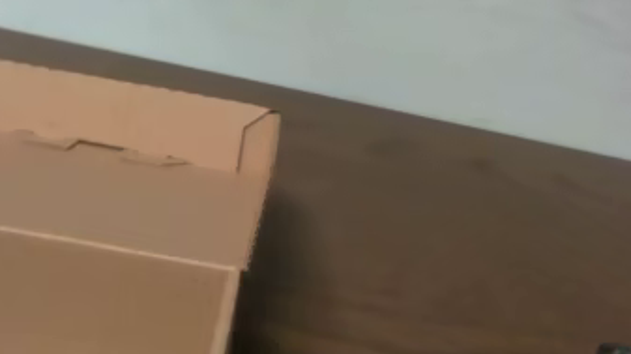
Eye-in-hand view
What is the depth value of point (240, 167)? Report lengths in inches. Roughly is fine. Reply in plain English.
Approximately 13 inches.
What is the depth value of point (287, 141)? Report lengths in inches. Roughly is fine. Reply in plain English.
Approximately 21 inches.
What is the depth value of point (98, 126)? Report lengths in inches. Roughly is fine. Reply in plain English.
Approximately 13 inches.
What is the depth value of point (564, 246)? Report lengths in inches. Roughly is fine. Reply in plain English.
Approximately 18 inches.
What is the depth value of point (521, 347)? Report lengths in inches. Roughly is fine. Reply in plain English.
Approximately 14 inches.
What is the depth value of point (542, 197)? Report lengths in inches. Roughly is fine. Reply in plain English.
Approximately 21 inches.
Is point (176, 109) at less than 6.7 inches from the camera? Reply YES or NO.
NO
